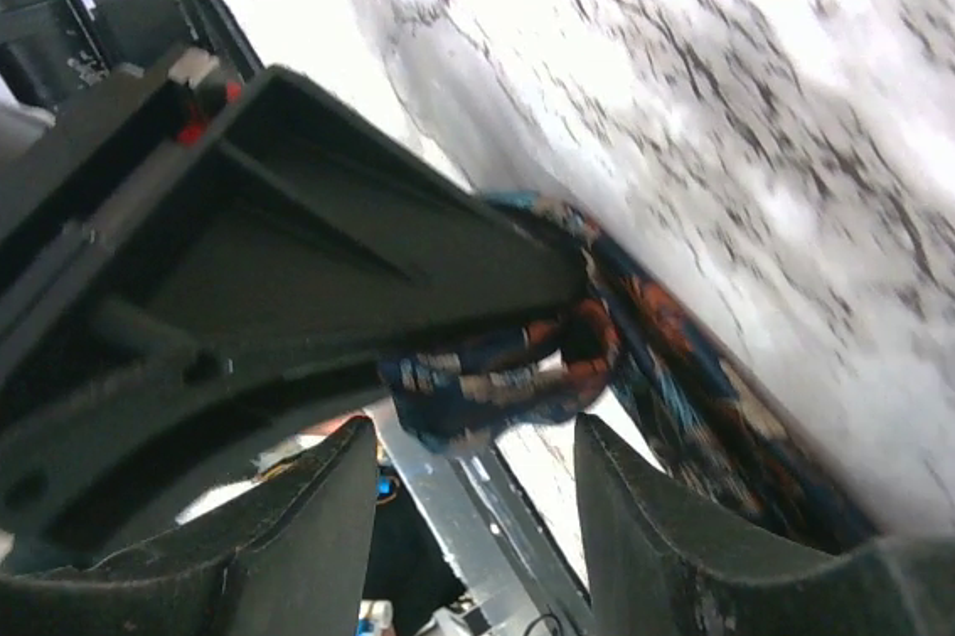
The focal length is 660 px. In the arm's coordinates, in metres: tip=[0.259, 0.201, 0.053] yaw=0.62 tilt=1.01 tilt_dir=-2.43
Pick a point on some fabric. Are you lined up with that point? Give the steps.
Fabric: pixel (629, 339)
Where the gripper would land if lowered straight down: (474, 429)
Error right in the picture: about 0.006 m
Error up in the picture: about 0.013 m
Picture right, in the arm's axes = (cos(yaw), sin(yaw)) = (cos(0.62), sin(0.62)) = (0.814, 0.581)
Picture up, in the arm's axes = (-sin(yaw), cos(yaw)) = (-0.581, 0.814)
Move = error right * picture right + error up * picture up = 0.006 * (0.814, 0.581) + 0.013 * (-0.581, 0.814) = (-0.003, 0.014) m
Goal = tip + move = (0.259, 0.201) + (-0.003, 0.014) = (0.256, 0.215) m
Distance to move = sqrt((-0.003)^2 + 0.014^2) = 0.014 m
Lined up (within 0.02 m)? 0.014 < 0.02, so yes
